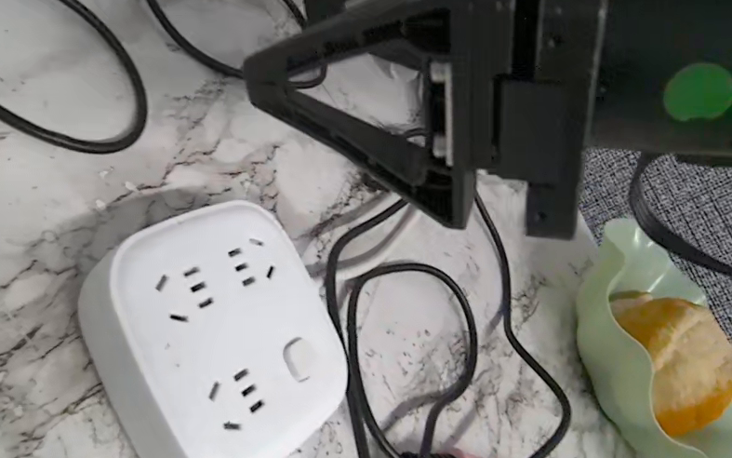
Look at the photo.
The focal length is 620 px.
less depth (the point at column 490, row 295 vs the point at column 92, row 259): point at column 92, row 259
range the point at column 490, row 295 to the point at column 453, row 181 (centimetres): 29
the point at column 235, row 233 camera range (centimetres): 25
closer to viewer the point at column 453, row 181 vs the point at column 274, row 367: point at column 453, row 181
the point at column 235, row 233 distance from the point at column 274, row 367 (centimetres): 5
the point at column 482, row 440 to the point at column 698, row 24 depth separation (centimetres): 23
dist the point at column 698, row 24 to the point at column 92, row 259 (centimetres): 21
